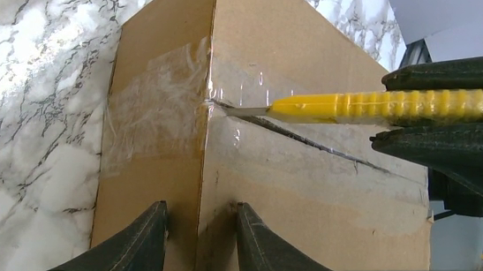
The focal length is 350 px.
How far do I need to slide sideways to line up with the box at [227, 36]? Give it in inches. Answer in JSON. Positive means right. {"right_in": 0.5}
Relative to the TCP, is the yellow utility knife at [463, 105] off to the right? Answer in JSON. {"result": true}
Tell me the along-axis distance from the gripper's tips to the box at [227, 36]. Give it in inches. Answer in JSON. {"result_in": 2.4}
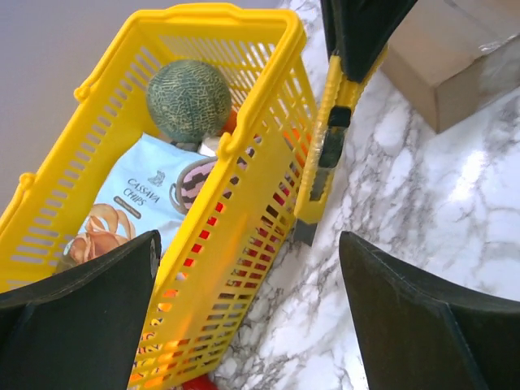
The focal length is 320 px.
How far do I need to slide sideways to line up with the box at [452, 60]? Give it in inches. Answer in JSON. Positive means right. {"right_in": 8.7}
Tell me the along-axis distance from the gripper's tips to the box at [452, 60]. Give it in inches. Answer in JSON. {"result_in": 10.4}
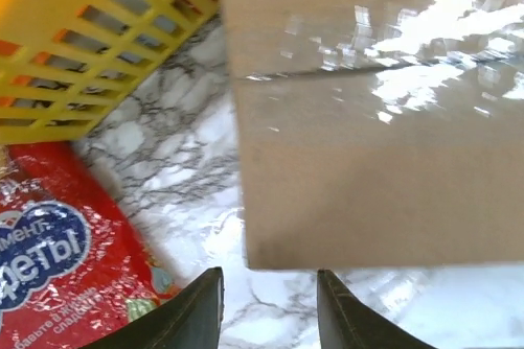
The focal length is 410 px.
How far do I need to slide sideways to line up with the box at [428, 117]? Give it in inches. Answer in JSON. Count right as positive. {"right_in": 2.4}
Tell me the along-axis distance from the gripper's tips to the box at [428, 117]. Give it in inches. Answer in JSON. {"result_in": 2.1}
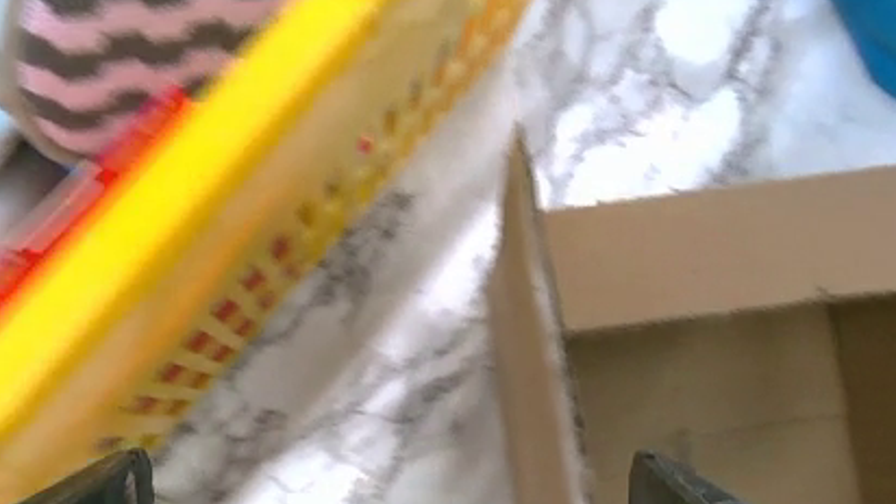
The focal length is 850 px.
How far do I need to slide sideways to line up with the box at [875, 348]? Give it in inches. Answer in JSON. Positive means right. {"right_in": 7.8}
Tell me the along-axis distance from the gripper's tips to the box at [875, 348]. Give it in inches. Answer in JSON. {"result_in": 6.1}
